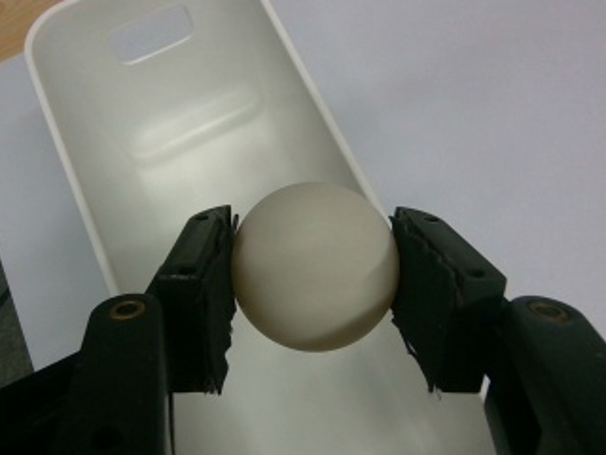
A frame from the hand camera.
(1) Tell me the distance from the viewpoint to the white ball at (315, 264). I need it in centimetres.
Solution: 9.1 centimetres.
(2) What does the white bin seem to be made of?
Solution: Smooth plastic
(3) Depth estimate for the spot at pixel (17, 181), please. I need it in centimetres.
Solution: 25.0 centimetres.
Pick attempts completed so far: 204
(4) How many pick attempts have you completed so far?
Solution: 204 pick attempts
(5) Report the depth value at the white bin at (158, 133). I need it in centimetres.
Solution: 24.8 centimetres.
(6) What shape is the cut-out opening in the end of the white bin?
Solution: It is a rectangle with rounded corners.
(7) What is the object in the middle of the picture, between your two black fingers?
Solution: It is a smooth, off-white ball.
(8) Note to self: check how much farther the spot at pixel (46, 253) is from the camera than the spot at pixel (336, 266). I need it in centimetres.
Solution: 14.6 centimetres.
